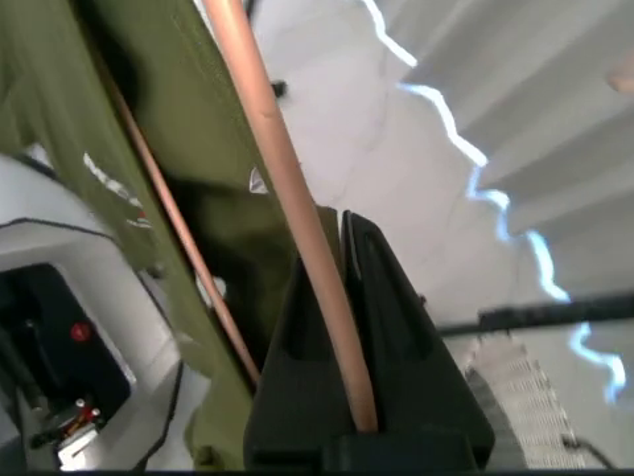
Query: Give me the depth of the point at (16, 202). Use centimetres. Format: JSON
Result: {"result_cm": 92.8}
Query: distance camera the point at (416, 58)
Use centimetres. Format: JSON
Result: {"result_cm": 138.4}
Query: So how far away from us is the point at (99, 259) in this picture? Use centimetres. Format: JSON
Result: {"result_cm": 73.6}
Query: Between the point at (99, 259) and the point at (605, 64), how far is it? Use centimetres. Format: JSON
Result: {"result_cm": 113.9}
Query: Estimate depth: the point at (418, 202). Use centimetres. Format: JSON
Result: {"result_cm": 130.3}
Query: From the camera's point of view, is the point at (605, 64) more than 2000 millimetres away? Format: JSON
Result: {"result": false}
